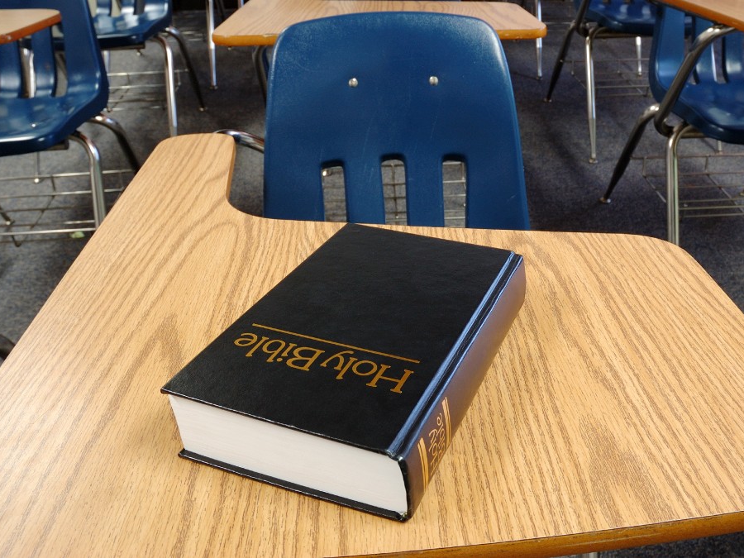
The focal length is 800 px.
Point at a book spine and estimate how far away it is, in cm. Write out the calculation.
Pixel: (460, 385)
Edges: (405, 518), (522, 258)
Apparent size = √((522 − 405)² + (518 − 258)²) = 285 px
Physical size ≈ 19.6 cm
Distance = focal length × physical size ÷ apparent size = 800 × 19.6 ÷ 285 = 55.0 cm
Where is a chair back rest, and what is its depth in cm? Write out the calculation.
Pixel: (393, 117)
Edges: (268, 103), (518, 133)
Apparent size = √((518 − 268)² + (133 − 103)²) = 252 px
Physical size ≈ 33.7 cm
Distance = focal length × physical size ÷ apparent size = 800 × 33.7 ÷ 252 = 107.0 cm
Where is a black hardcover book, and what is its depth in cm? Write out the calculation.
Pixel: (352, 367)
Edges: (194, 460), (522, 263)
Apparent size = √((522 − 194)² + (460 − 263)²) = 383 px
Physical size ≈ 25.6 cm
Distance = focal length × physical size ÷ apparent size = 800 × 25.6 ÷ 383 = 53.5 cm
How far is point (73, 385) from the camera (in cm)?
59.4
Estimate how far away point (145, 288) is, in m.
0.697
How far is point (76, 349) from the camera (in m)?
0.628
